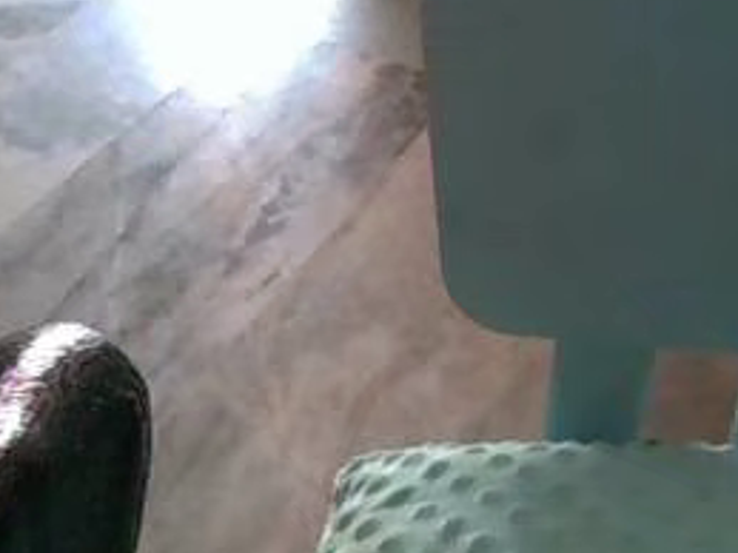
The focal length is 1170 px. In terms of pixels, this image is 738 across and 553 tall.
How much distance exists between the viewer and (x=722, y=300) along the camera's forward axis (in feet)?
1.691

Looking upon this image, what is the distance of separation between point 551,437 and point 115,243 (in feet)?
2.810

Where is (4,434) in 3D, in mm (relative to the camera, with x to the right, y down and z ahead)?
(-25, 11, 82)

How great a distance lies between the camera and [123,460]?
96 millimetres

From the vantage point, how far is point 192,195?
139.7cm

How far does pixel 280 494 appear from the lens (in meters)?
1.073

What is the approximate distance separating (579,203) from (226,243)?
870mm

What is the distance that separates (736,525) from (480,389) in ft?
2.325

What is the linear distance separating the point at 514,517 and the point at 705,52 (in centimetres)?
20.3

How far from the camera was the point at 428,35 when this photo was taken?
1.535 ft

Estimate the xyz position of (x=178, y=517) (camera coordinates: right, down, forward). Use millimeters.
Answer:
(-171, 218, 1057)

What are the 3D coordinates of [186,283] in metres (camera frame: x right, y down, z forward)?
(-0.197, 0.008, 1.284)

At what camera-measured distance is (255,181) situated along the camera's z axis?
141.3cm

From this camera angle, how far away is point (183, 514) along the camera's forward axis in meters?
1.060

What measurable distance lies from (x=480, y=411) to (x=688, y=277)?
25.26 inches

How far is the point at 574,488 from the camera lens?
484mm

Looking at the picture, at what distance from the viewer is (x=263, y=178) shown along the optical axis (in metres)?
1.418
